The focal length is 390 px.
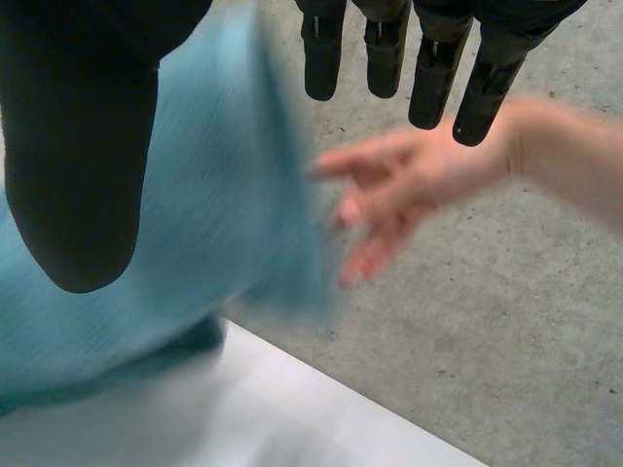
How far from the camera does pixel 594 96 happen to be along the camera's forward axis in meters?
0.585

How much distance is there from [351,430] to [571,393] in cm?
35.9

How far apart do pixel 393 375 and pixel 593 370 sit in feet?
1.023

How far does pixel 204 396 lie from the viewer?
1.810 ft

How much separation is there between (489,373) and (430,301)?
6.00 inches

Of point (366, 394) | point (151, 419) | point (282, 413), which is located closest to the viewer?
point (151, 419)

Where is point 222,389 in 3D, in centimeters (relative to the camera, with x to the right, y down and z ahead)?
(-12.9, 24.1, 57.7)

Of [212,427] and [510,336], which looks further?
[510,336]

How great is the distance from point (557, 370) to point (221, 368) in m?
0.543

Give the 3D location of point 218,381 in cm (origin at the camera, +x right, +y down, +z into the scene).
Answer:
(-13.8, 23.3, 58.7)

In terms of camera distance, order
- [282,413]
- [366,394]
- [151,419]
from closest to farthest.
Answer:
[151,419] < [282,413] < [366,394]

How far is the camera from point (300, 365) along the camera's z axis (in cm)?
71.6

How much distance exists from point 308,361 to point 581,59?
0.681 m

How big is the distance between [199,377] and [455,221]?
0.484m

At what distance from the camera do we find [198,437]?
0.487 metres

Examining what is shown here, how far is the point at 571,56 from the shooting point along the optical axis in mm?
592

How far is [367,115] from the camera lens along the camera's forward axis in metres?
0.681

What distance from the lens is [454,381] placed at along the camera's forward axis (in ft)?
2.165

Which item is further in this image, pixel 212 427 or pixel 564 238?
pixel 564 238

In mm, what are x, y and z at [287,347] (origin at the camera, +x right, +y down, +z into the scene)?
(-39, 227, 740)

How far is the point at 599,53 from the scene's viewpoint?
0.582 meters

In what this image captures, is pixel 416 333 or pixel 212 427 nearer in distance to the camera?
pixel 212 427

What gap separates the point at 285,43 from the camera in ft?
2.348
